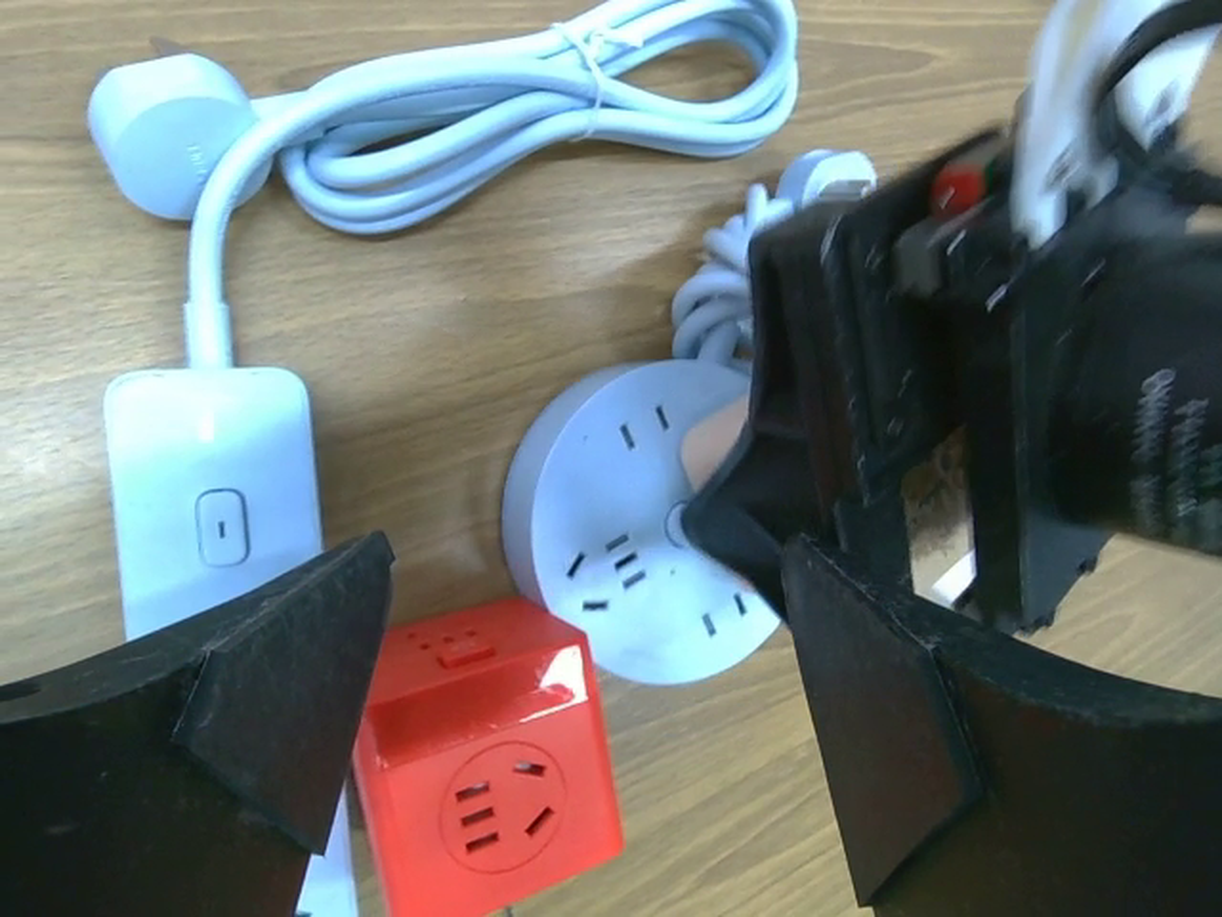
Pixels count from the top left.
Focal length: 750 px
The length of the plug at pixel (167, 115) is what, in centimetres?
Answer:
3.6 cm
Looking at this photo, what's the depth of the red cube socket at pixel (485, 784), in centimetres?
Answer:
17.5 cm
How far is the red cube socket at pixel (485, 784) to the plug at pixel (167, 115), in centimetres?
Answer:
16.8 cm
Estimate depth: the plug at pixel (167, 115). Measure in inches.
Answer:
6.5 in
